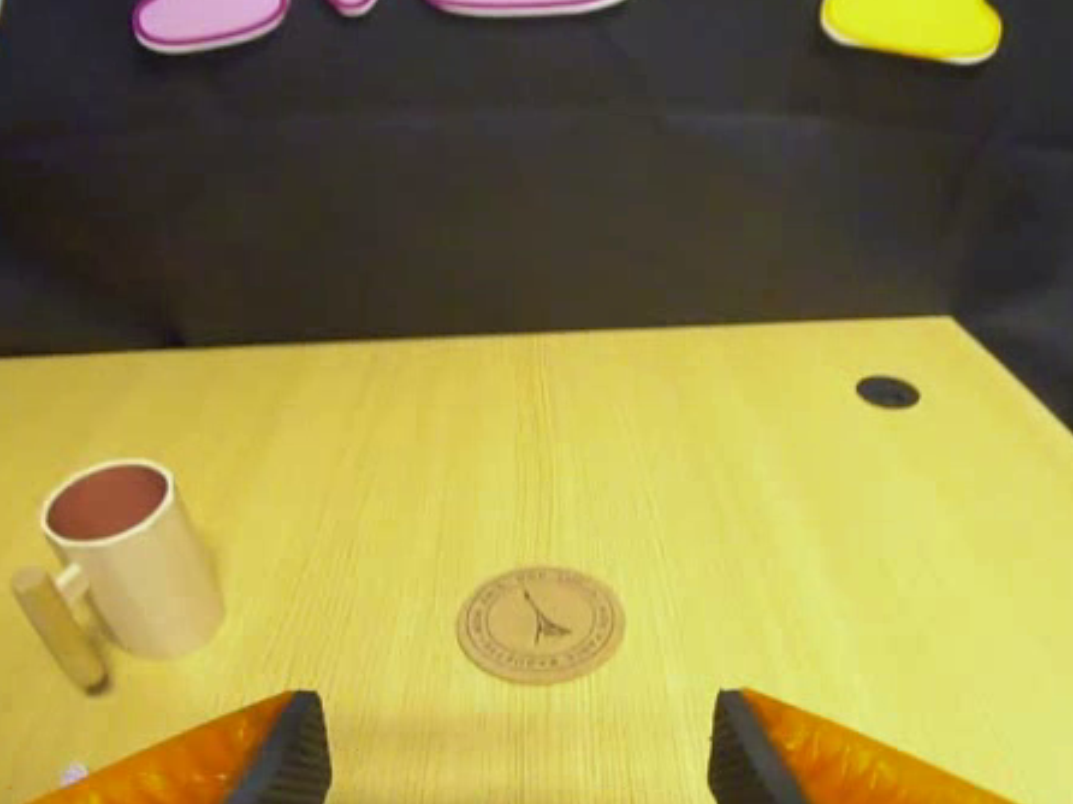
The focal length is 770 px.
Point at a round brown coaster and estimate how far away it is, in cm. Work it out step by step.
Pixel: (540, 622)
Endpoints: (455, 625), (624, 625)
Size in the image = 624 − 455 = 169 px
True size ≈ 8.6 cm
Depth = focal length × true size ÷ size in the image = 770 × 8.6 ÷ 169 = 39.2 cm
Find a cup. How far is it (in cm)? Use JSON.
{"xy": [128, 564], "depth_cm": 31.7}
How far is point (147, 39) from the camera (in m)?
0.47
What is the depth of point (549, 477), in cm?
49.5
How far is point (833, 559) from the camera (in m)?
0.40
